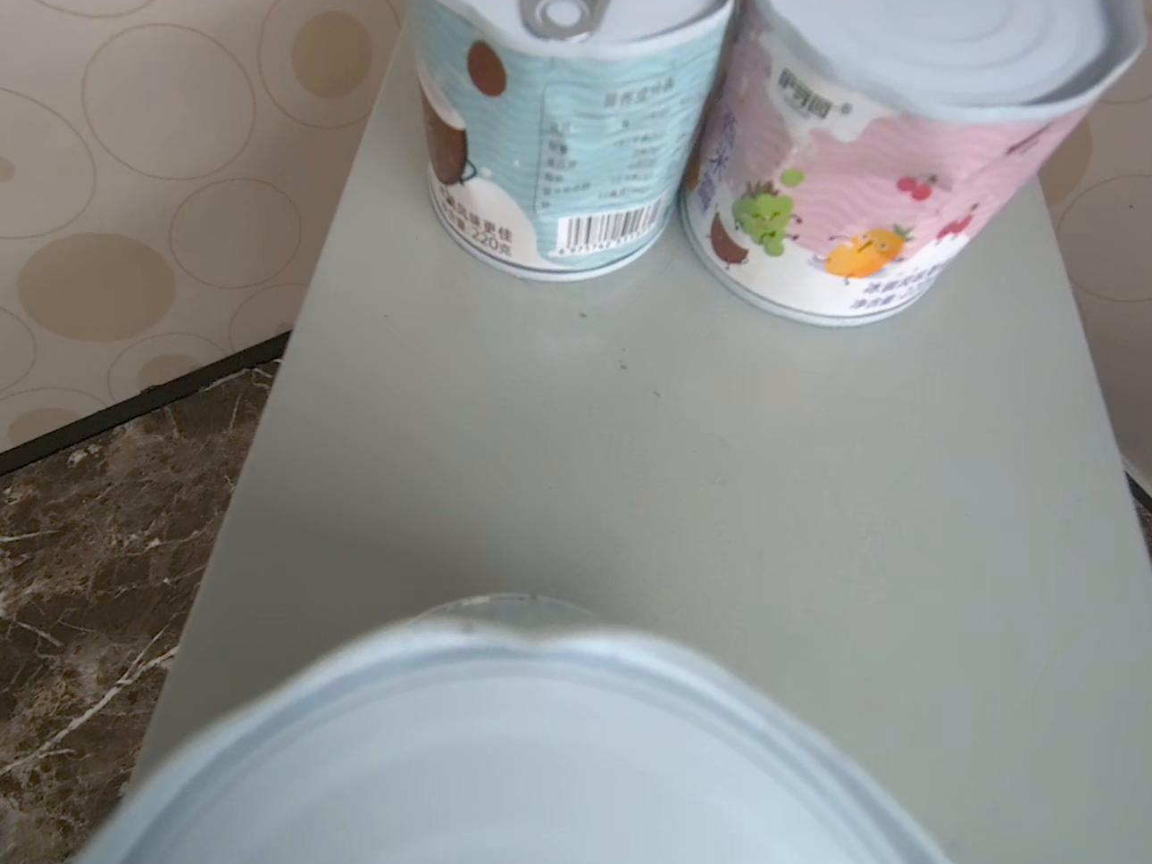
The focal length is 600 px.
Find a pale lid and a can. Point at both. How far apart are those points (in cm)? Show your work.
Pale lid: at (988, 11), depth ≈ 12.1 cm
Can: at (571, 4), depth ≈ 11.9 cm
Difference in the image plane ≈ 8.4 cm
Depth difference = 12.1 − 11.9 = 0.2 cm
Straight-line distance = √(difference in the image plane² + depth difference²) = √(8.4² + 0.2²) = 8.4 cm
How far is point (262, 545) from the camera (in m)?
0.135
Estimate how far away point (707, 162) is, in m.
0.159
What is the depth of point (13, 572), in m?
0.477
